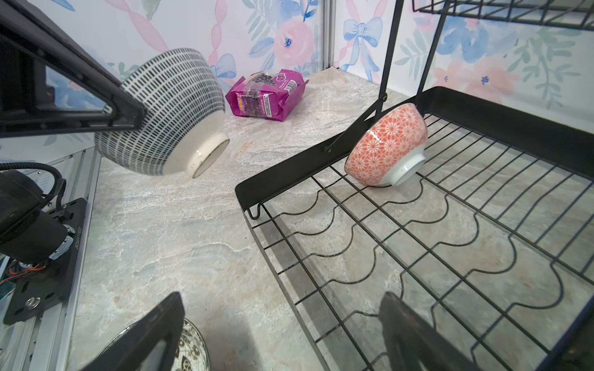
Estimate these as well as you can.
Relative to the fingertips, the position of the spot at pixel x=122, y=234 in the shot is higher.
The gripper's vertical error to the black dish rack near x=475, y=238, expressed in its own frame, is 0.08 meters down.
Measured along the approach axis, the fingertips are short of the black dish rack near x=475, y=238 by 0.14 meters.
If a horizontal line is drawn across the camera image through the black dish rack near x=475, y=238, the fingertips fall below it.
